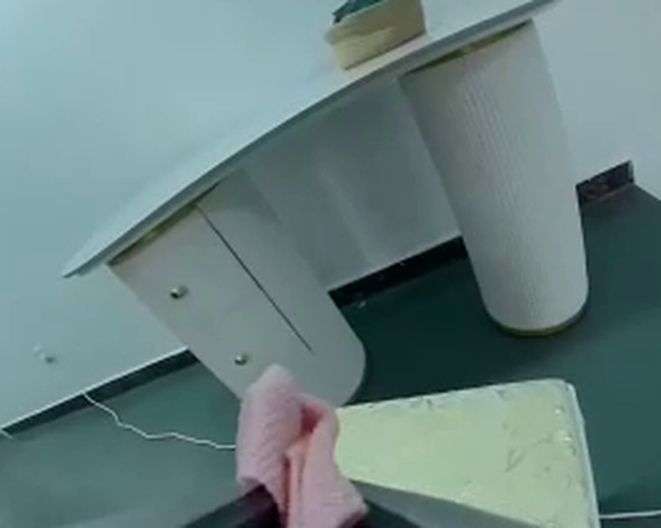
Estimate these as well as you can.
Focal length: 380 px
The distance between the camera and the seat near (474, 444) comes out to 15 inches.
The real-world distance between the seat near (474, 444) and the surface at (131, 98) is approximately 49 inches.
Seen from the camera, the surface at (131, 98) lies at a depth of 41 inches.
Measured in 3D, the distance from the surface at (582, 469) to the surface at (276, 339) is 27 inches.
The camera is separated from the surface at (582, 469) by 12 inches.
